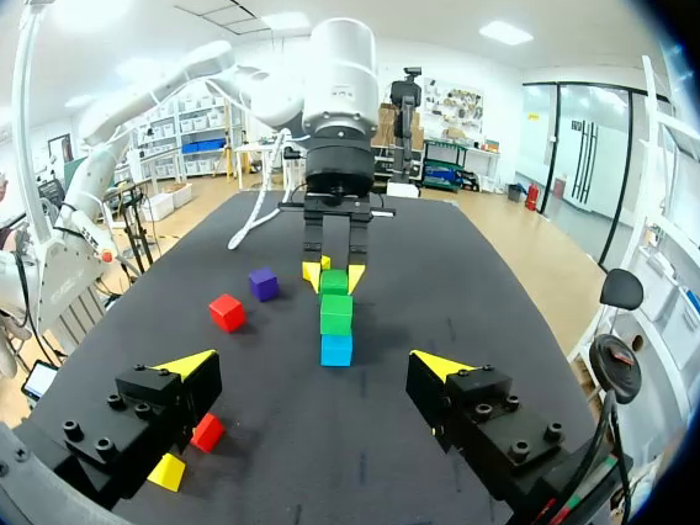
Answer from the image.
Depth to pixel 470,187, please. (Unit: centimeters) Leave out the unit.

410.9

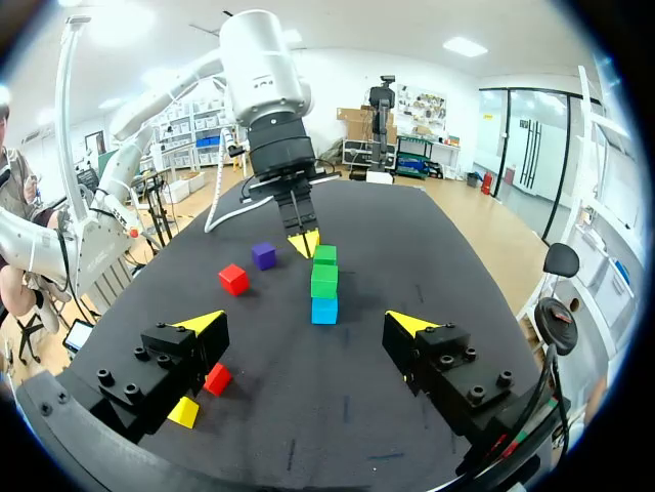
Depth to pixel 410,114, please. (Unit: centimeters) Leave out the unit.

357.7

